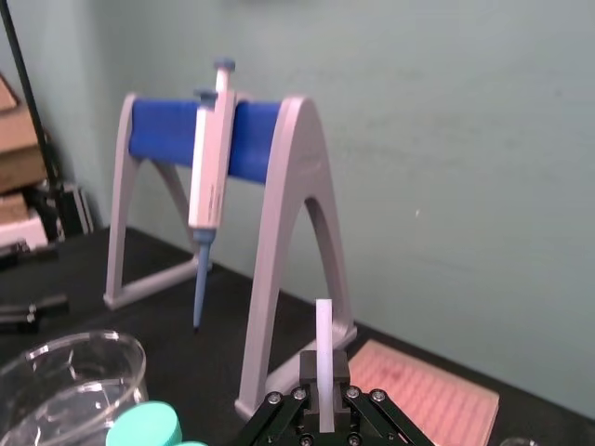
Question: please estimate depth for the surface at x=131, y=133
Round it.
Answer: 45 cm or so.

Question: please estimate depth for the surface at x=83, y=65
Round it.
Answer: 121 cm or so.

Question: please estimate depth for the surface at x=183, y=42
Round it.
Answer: 88 cm or so.

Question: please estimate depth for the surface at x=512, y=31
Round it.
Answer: 49 cm or so.

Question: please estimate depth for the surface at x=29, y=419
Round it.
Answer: 23 cm or so.

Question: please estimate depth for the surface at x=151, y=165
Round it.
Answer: 115 cm or so.

